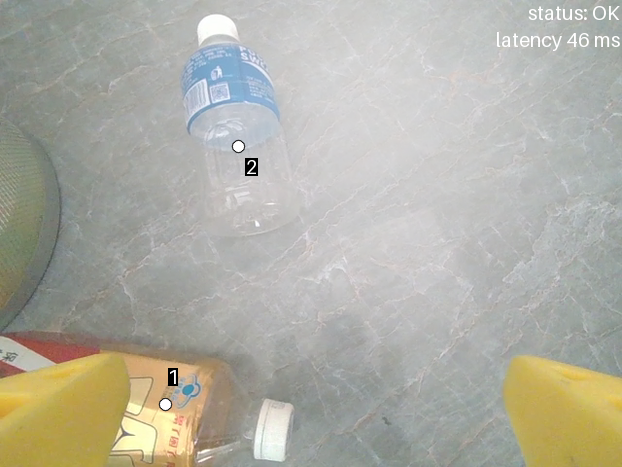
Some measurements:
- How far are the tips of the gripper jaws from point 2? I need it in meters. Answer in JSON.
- {"estimate_m": 0.169}
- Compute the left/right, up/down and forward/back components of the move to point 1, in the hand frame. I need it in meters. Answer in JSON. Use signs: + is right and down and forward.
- {"right_m": -0.077, "down_m": 0.092, "forward_m": 0.066}
